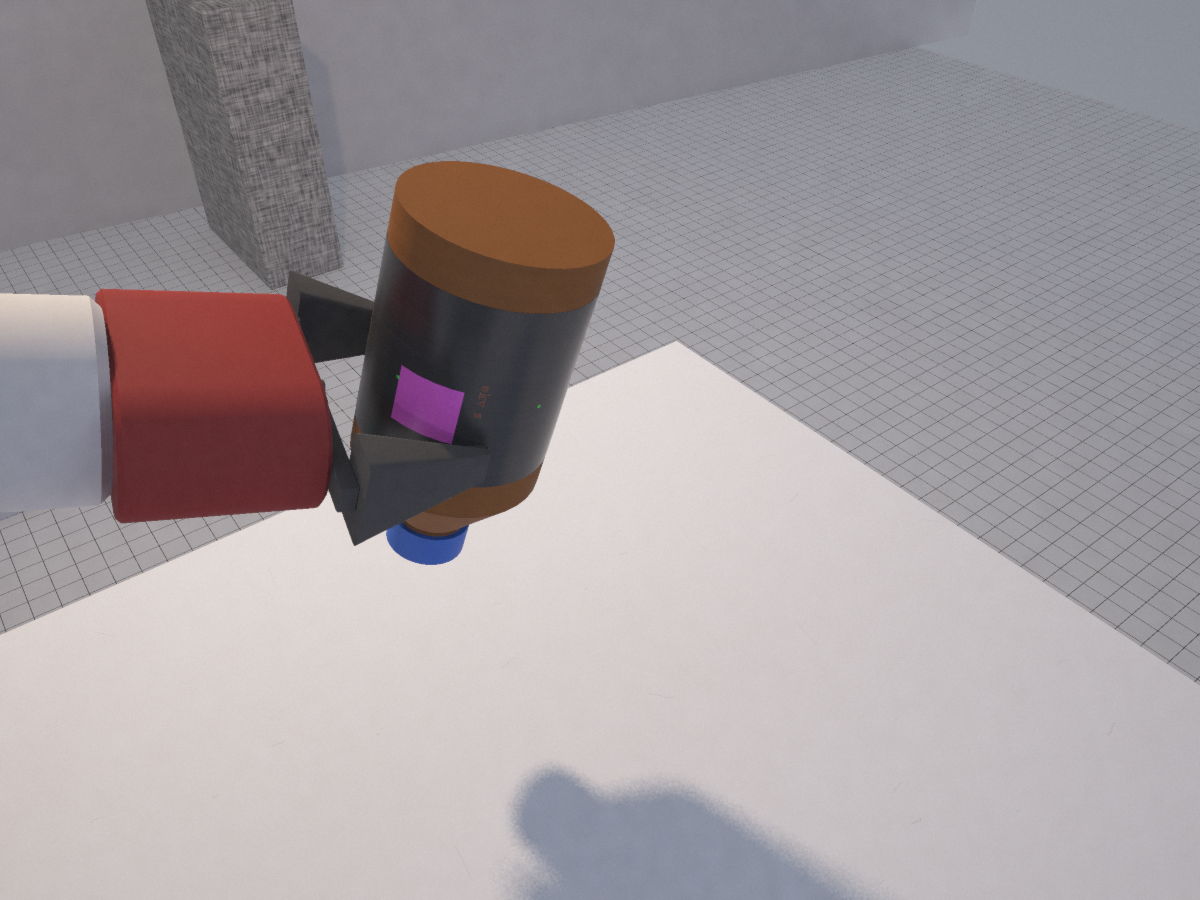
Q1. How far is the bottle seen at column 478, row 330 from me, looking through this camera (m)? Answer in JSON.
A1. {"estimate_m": 0.281}

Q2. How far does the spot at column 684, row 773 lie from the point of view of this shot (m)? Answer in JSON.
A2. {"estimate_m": 0.390}

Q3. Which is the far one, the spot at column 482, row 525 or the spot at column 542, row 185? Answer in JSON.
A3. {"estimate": "spot at column 482, row 525"}

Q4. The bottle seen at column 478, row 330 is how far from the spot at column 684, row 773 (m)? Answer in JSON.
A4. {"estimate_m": 0.210}

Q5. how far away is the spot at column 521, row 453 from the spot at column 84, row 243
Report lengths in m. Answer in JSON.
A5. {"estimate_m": 2.941}

